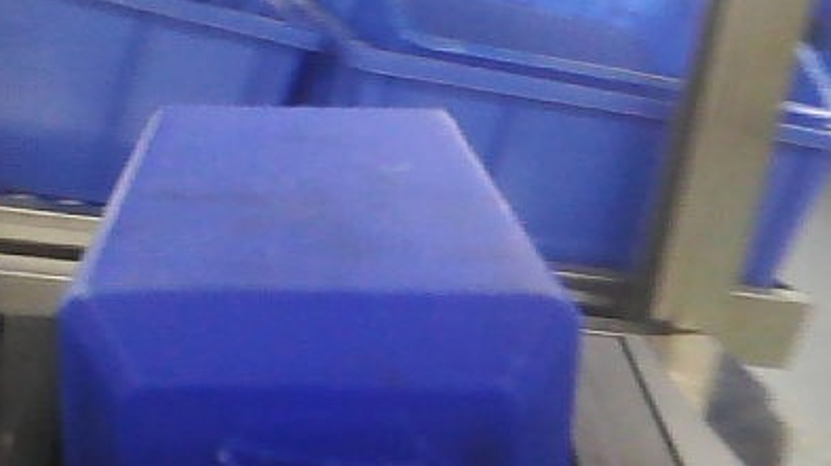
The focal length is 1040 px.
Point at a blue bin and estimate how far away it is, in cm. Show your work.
Location: (315, 308)
Edge pixels: (61, 377), (575, 366)
Span in the image = sqrt((575 - 61)**2 + (377 - 366)**2) = 514 px
Actual span ~ 4.1 cm
Depth = focal length * actual span / span in the image = 1040 * 4.1 / 514 = 8.3 cm
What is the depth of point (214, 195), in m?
0.103
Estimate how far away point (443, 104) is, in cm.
76.7
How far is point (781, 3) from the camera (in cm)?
73.0
